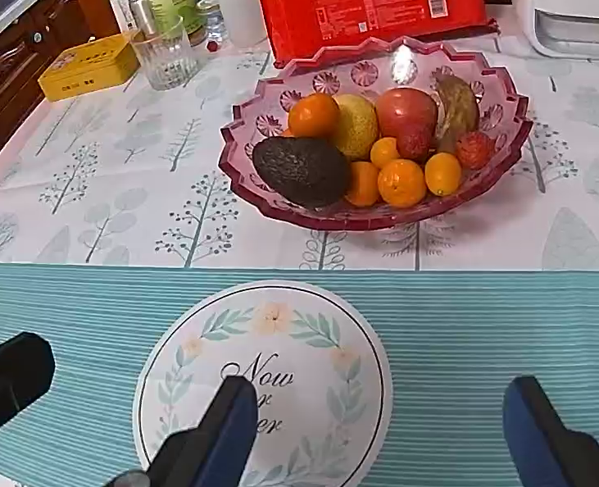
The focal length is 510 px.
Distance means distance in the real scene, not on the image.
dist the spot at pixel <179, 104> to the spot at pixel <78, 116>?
0.198 meters.
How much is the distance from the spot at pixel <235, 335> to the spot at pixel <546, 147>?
0.341 meters.
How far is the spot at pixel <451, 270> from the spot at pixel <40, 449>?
0.382 meters.
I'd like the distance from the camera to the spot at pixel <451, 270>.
0.382 meters.
